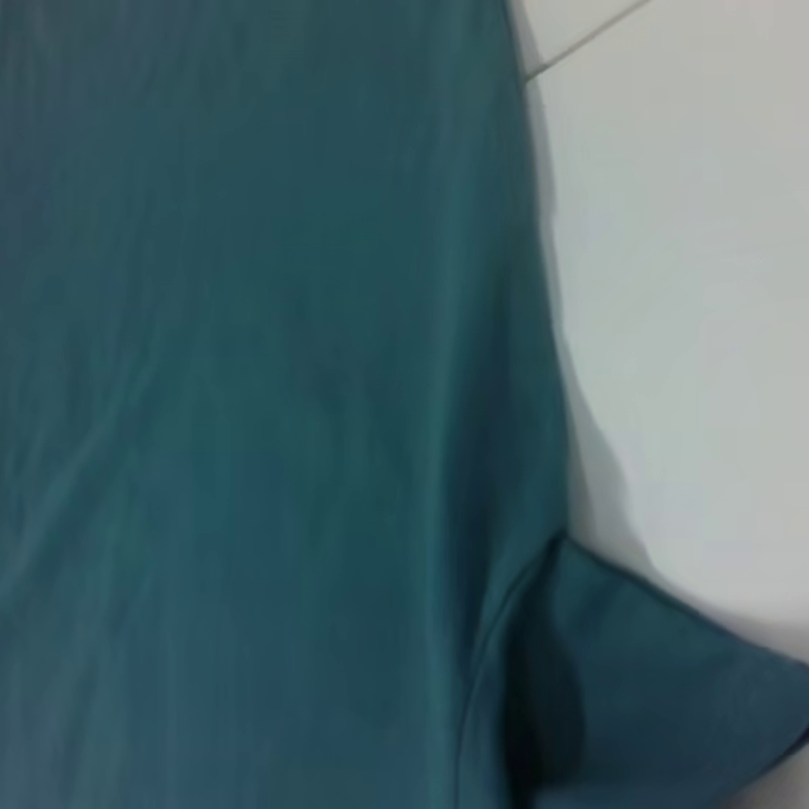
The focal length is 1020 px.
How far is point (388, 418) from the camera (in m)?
0.29
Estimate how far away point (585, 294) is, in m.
0.27
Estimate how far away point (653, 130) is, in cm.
27.4
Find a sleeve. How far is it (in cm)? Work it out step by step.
Pixel: (639, 707)
Endpoints: (508, 655), (751, 780)
Size in pixels = √((751 - 508)² + (780 - 655)²) = 273 px
Real size ≈ 5.9 cm
Distance = focal length × real size / size in pixels = 1020 × 5.9 / 273 = 22.0 cm
